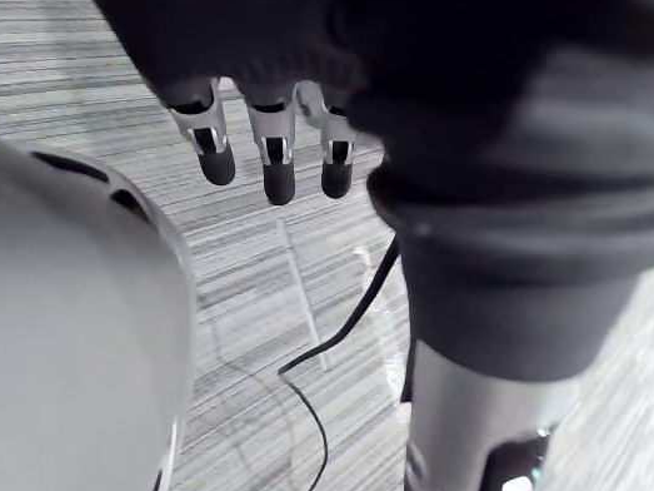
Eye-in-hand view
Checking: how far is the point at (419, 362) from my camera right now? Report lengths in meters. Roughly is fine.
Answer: 0.07 meters or so.
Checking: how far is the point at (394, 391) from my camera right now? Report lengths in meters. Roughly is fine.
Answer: 0.87 meters or so.
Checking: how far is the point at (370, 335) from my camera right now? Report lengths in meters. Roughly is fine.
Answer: 0.83 meters or so.
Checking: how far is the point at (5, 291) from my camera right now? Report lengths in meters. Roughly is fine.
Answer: 0.11 meters or so.
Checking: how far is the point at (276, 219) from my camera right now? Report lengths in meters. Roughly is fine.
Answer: 0.70 meters or so.
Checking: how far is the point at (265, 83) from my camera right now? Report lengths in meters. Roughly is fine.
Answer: 0.07 meters or so.
